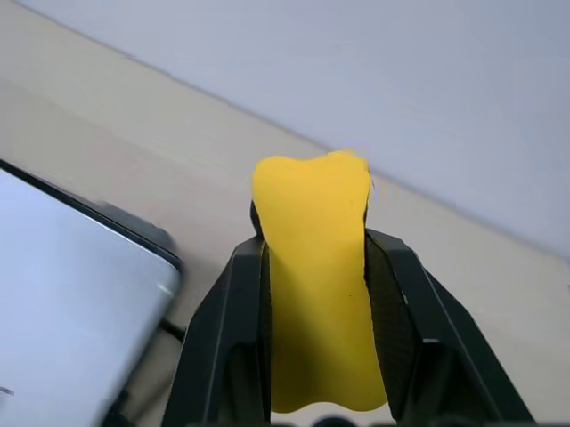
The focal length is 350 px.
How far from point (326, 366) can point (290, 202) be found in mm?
43

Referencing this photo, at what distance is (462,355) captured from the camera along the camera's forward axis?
0.198ft

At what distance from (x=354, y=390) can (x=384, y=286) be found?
0.100 feet

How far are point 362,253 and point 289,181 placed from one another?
0.03 meters

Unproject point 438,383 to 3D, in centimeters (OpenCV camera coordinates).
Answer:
(2.9, 3.1, 6.4)

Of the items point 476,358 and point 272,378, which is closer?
point 476,358

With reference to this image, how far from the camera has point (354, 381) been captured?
0.286 ft

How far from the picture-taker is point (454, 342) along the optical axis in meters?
0.06

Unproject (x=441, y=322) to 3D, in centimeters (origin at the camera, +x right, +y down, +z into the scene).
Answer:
(3.0, 2.0, 6.4)

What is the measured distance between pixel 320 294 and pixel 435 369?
0.107ft

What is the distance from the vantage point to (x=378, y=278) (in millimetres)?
83

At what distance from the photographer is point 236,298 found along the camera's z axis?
0.224ft

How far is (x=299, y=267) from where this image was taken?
0.297 feet

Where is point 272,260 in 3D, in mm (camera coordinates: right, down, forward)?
(-2, 12, 92)

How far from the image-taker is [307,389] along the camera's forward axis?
0.09 meters

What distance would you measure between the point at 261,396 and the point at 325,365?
2.6 cm

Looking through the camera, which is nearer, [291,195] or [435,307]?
[435,307]

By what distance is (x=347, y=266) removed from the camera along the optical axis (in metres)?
0.09

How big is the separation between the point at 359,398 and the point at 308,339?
0.066 feet

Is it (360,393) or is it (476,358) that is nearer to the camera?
(476,358)

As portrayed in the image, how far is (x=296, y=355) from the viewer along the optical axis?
8.7cm
